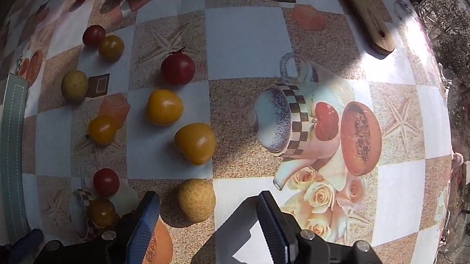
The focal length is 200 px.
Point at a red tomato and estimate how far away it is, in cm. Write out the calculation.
Position in the image: (178, 68)
Edge pixels: (162, 76), (193, 61)
Apparent span = sqrt((193 - 162)**2 + (76 - 61)**2) = 34 px
True span ~ 2.2 cm
Depth = focal length * true span / apparent span = 200 * 2.2 / 34 = 12.9 cm
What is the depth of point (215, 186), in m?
0.13
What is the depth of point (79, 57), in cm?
15.9
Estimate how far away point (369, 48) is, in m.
0.12
